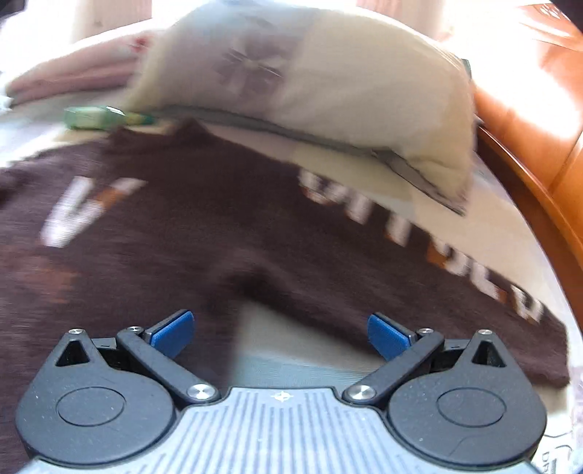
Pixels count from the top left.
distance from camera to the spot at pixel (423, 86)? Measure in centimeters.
roughly 32.0 cm
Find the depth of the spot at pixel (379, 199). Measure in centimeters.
roughly 31.0 cm
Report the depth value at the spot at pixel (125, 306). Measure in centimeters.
roughly 17.0 cm
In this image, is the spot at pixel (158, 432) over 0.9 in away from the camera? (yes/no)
yes
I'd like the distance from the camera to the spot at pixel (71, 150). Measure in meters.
roughly 0.322 m
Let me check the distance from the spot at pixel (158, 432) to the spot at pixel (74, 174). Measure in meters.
roughly 0.381 m
